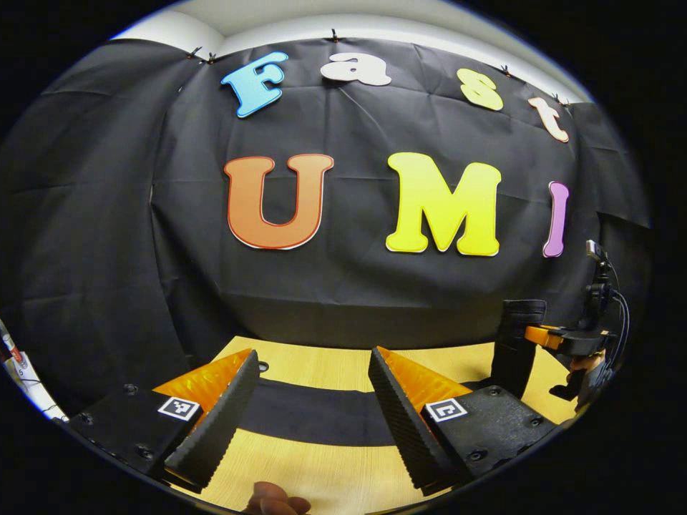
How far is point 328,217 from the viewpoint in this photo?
0.509 m

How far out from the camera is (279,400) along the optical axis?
353 millimetres

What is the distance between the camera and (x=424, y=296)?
20.65 inches

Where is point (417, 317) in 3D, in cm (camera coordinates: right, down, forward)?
(19.0, 17.1, 53.9)

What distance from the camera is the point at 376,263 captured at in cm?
51.0

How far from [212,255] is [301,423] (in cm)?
49.2

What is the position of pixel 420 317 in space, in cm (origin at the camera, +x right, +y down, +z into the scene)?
(19.8, 17.2, 54.0)

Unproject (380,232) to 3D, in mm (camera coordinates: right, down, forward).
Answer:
(82, -62, 500)

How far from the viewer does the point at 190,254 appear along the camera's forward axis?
50.8 centimetres

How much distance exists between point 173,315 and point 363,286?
542 millimetres

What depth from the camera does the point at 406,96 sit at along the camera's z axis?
0.441 metres

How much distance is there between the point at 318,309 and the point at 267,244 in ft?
0.705

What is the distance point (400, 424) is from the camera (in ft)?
0.233

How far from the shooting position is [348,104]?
470 mm

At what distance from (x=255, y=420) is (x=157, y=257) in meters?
0.529

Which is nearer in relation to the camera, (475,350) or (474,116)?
(474,116)

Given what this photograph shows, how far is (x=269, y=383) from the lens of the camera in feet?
1.310

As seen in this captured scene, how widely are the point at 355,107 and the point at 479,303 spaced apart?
2.204 feet

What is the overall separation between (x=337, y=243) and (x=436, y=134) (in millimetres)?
395
